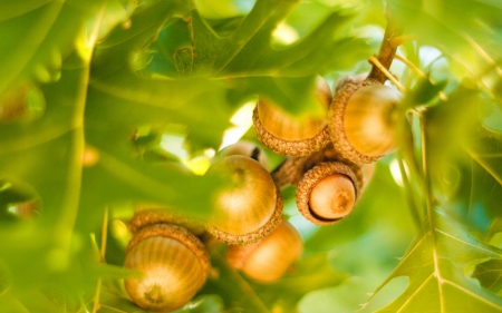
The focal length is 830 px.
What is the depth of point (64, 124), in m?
0.157
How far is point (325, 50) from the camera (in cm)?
16.6
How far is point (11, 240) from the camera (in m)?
0.144
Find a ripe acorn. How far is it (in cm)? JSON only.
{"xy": [243, 202], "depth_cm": 17.7}
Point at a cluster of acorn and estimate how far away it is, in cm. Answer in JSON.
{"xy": [259, 194], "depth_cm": 17.8}
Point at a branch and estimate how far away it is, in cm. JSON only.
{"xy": [387, 49], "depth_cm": 17.5}
